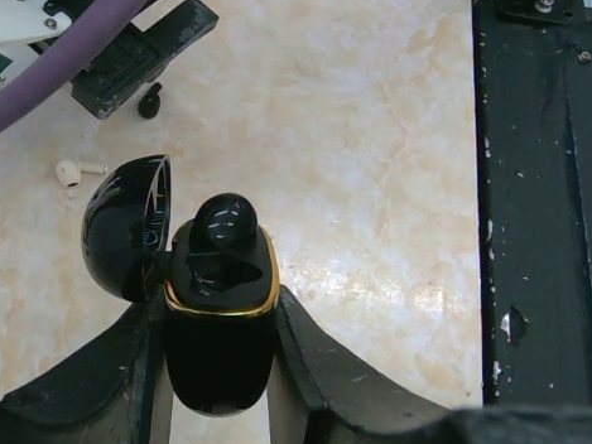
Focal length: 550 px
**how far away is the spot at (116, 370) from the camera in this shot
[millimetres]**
It's 83 mm away.

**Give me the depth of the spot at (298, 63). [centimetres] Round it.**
About 41 cm.

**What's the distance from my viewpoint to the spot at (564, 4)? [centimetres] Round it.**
I'd say 47 cm.

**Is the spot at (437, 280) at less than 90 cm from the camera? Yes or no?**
yes

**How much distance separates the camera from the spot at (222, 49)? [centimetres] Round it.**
Roughly 40 cm.

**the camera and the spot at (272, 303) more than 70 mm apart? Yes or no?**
yes

